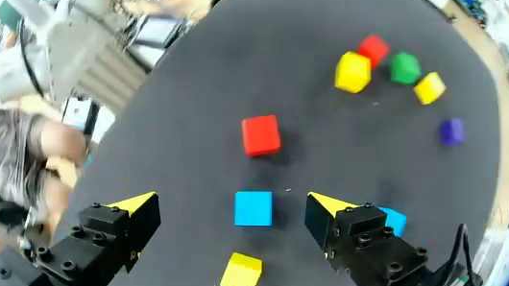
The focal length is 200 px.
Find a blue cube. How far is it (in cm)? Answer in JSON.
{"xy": [253, 209], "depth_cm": 16.0}
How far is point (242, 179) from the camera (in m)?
0.198
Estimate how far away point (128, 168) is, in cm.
21.5
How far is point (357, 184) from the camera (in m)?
0.182
